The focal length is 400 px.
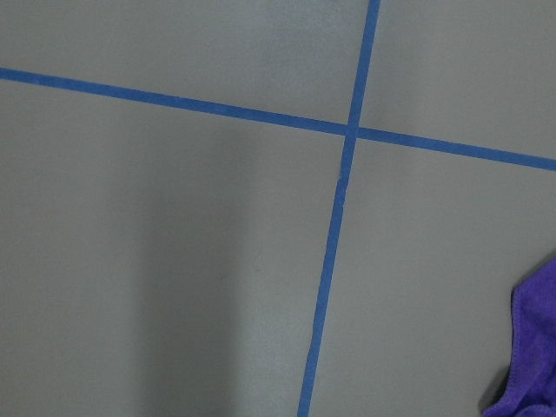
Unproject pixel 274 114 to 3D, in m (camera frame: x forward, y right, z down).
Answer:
(0.361, -0.005, -0.084)

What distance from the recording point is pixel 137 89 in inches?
14.20

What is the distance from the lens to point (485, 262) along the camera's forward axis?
0.36 meters

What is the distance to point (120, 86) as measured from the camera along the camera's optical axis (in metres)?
0.36

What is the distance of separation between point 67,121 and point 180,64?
0.11 m

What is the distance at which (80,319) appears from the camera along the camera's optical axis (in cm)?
36.5

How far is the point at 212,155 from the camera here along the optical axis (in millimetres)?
362

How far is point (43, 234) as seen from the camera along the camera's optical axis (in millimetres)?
363

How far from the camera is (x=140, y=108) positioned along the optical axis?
36.1cm

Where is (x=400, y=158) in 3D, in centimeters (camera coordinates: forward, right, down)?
(36.2, 11.0, -4.4)

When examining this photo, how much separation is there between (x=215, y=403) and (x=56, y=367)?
0.488 ft

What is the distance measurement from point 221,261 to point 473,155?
247mm

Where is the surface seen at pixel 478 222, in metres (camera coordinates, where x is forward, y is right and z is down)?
(0.363, 0.180, 0.014)

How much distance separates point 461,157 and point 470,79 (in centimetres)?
7.0

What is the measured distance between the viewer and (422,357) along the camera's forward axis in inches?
14.42

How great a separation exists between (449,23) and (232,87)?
7.98 inches

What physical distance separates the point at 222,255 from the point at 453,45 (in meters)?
0.28

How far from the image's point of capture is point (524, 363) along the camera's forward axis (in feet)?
1.19
